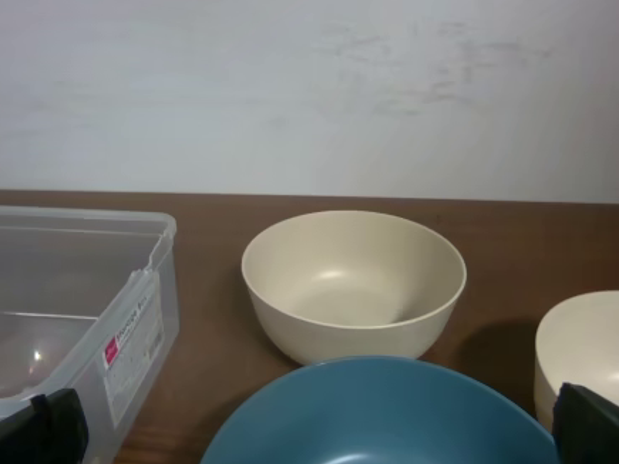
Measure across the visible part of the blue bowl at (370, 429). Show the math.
Physical size: about 15.2 cm
Opposite edges: (221, 429), (542, 429)
Size in the image = 542 - 221 = 321 px
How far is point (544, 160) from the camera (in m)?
0.596
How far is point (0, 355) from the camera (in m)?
0.356
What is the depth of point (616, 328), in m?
0.316
